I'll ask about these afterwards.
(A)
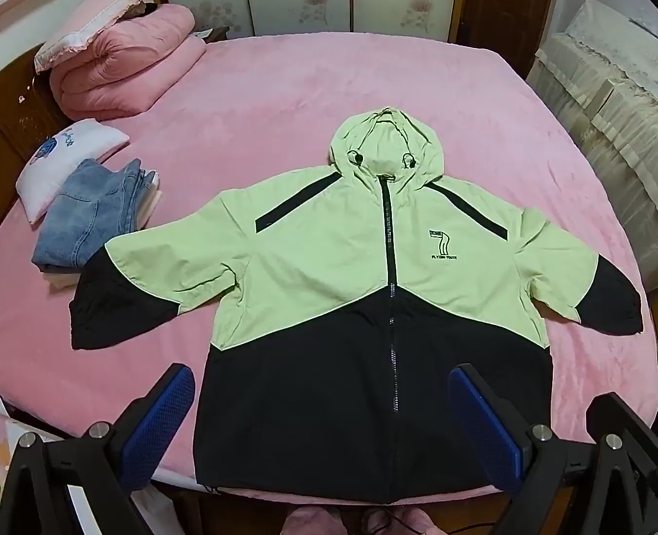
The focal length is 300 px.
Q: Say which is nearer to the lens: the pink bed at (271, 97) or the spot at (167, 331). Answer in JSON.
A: {"value": "spot at (167, 331)"}
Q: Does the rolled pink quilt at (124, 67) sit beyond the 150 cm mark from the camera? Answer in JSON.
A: {"value": false}
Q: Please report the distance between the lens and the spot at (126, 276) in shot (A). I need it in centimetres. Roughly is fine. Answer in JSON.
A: {"value_cm": 45}
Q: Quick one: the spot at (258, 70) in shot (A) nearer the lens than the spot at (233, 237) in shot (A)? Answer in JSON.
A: {"value": false}
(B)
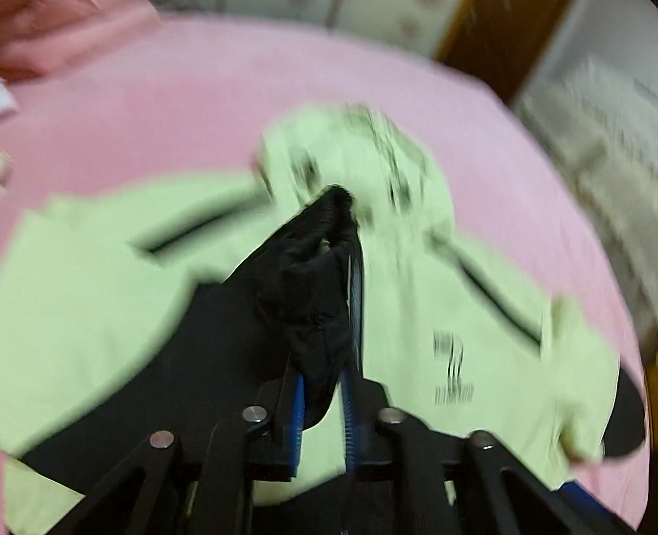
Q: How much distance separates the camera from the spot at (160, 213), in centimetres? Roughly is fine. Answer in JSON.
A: {"value_cm": 25}
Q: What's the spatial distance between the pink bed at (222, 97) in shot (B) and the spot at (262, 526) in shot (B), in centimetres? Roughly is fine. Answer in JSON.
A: {"value_cm": 58}
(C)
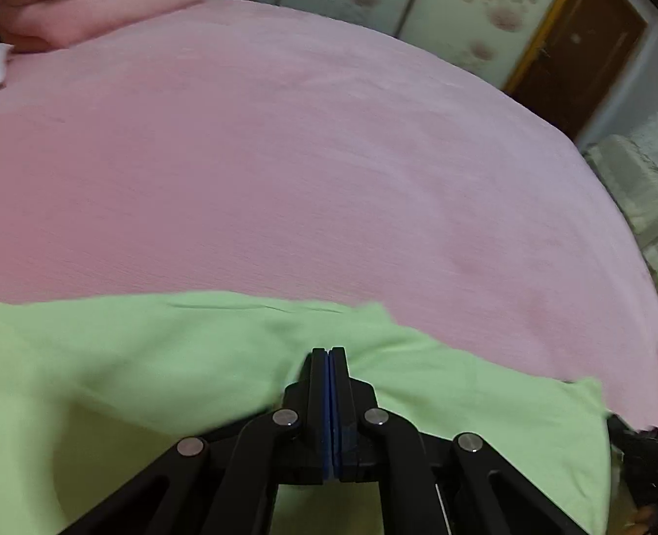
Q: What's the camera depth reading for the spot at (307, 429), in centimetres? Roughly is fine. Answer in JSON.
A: {"value_cm": 8}
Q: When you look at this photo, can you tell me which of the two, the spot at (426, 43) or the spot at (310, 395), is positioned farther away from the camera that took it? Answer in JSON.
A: {"value": "spot at (426, 43)"}
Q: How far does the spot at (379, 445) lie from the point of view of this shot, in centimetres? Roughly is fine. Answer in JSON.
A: {"value_cm": 7}
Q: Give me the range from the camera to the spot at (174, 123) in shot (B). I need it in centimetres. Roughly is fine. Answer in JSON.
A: {"value_cm": 37}
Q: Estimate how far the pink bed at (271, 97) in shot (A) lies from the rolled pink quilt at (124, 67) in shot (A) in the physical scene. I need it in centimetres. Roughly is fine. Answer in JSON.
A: {"value_cm": 61}
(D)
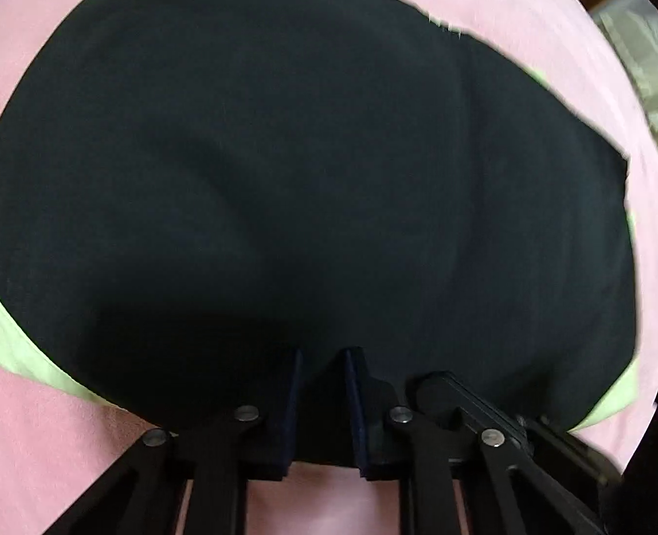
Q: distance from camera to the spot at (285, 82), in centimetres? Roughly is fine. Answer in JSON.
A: {"value_cm": 14}
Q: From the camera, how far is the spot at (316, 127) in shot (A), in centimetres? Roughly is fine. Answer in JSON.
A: {"value_cm": 70}
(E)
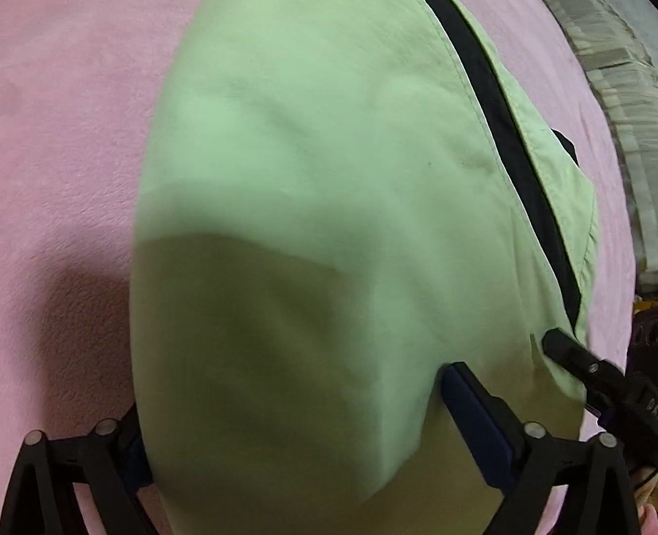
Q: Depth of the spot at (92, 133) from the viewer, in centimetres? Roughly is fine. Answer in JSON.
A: {"value_cm": 9}
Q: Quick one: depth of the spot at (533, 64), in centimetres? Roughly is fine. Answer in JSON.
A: {"value_cm": 26}
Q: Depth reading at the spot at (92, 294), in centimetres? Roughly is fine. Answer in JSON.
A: {"value_cm": 9}
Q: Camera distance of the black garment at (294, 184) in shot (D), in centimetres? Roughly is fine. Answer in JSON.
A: {"value_cm": 14}
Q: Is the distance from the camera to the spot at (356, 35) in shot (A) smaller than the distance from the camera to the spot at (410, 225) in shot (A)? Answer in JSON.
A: {"value": false}
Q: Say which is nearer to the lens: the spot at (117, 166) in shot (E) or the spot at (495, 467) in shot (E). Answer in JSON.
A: {"value": "spot at (495, 467) in shot (E)"}
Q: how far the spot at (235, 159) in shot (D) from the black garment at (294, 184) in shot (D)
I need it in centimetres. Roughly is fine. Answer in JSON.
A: {"value_cm": 3}
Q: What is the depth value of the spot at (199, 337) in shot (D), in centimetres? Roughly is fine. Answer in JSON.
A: {"value_cm": 13}
